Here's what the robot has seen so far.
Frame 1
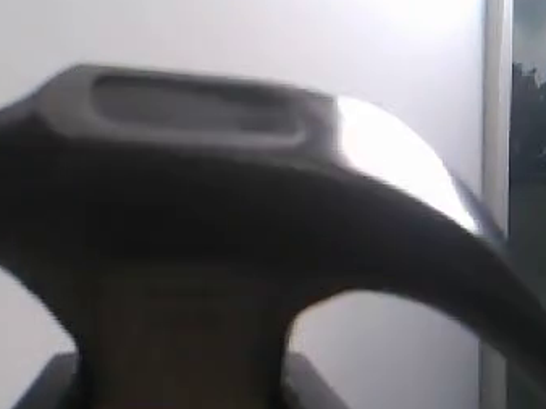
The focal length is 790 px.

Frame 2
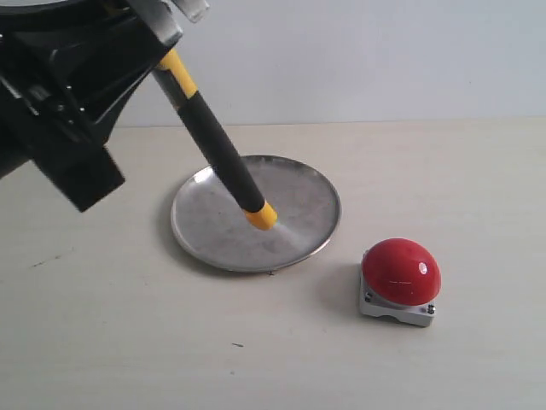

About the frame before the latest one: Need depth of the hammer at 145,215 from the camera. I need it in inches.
2.9 inches

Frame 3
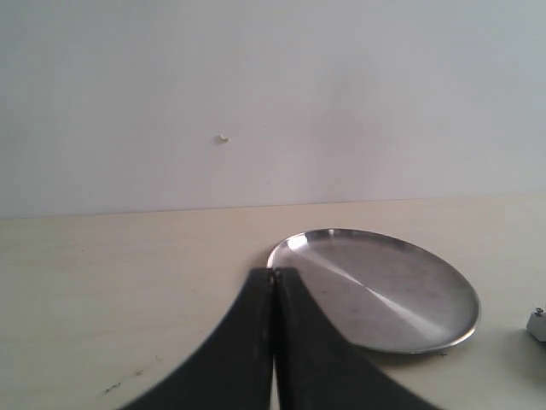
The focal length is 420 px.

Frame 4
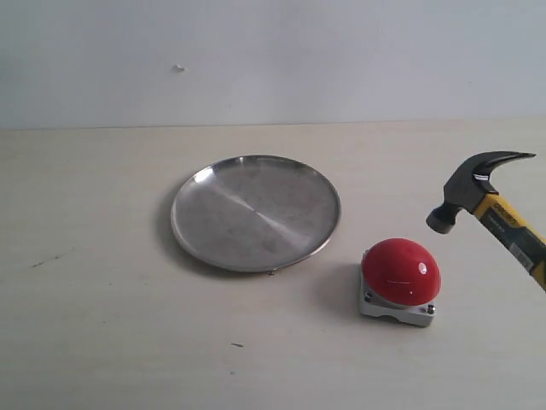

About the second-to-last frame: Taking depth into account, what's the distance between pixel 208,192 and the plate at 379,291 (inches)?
13.3 inches

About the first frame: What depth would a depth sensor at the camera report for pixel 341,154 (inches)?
3.1 inches

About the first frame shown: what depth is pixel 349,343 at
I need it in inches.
44.8 inches

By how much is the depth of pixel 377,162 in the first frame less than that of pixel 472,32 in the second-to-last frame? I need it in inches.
26.3 inches

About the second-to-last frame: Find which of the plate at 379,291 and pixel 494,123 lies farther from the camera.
Pixel 494,123

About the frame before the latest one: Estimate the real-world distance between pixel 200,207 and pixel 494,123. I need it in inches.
23.8 inches

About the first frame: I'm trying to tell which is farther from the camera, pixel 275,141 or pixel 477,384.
Pixel 477,384

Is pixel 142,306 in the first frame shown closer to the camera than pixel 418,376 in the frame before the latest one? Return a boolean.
True

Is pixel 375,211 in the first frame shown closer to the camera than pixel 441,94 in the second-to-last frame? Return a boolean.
True

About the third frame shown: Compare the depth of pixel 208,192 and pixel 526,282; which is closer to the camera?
Pixel 526,282

